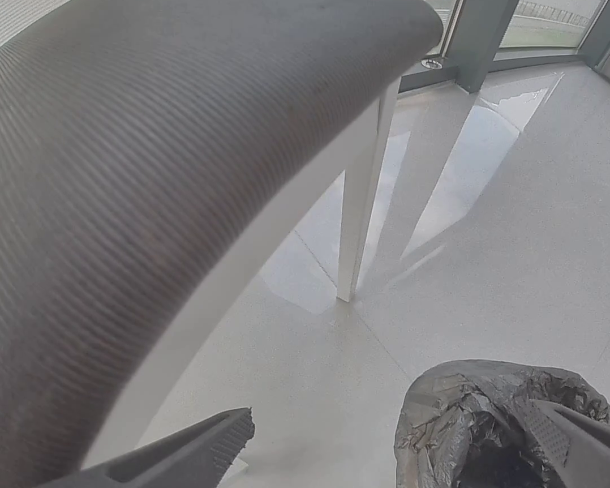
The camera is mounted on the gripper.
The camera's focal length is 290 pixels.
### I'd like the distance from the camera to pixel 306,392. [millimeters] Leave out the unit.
430

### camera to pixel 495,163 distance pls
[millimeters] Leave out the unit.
664

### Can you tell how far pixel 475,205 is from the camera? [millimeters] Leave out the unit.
596

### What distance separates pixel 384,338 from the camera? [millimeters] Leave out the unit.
462

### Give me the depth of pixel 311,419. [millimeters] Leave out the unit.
408

